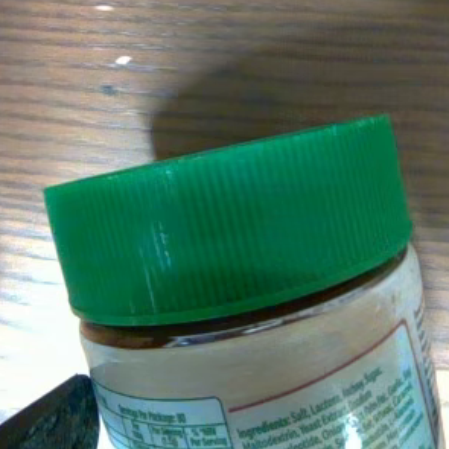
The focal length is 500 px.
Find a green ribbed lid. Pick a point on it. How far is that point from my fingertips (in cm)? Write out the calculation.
Where the fingertips would meet: at (270, 418), depth: about 9.5 cm
Green ribbed lid: at (203, 236), depth: about 6.7 cm
Ahead = object depth - fingertip depth = 6.7 - 9.5 = -2.8 cm
Right of the fingertips: about -0.9 cm
Down from the fingertips: about -3.5 cm
Distance = sqrt(ahead^2 + right^2 + down^2) = sqrt((-2.8)^2 + (-0.9)^2 + (-3.5)^2) = 4.6 cm
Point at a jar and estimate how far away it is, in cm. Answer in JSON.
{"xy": [239, 259], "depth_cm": 6.6}
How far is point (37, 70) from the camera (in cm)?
12.7
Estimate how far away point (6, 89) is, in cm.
12.9
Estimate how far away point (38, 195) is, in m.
0.134
